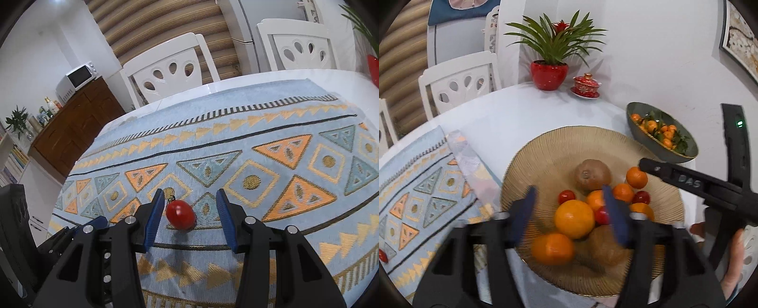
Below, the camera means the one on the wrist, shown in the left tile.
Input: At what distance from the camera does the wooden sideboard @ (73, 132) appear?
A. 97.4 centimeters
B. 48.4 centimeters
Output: A
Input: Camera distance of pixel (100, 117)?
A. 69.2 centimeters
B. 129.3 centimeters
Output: B
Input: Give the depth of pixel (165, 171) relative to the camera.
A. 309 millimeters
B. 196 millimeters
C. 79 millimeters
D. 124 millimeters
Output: B
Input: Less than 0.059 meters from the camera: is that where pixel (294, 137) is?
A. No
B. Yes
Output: A
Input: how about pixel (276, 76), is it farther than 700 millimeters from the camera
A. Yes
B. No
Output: B
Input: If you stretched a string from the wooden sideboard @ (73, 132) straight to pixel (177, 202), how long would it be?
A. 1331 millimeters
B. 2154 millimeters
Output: A
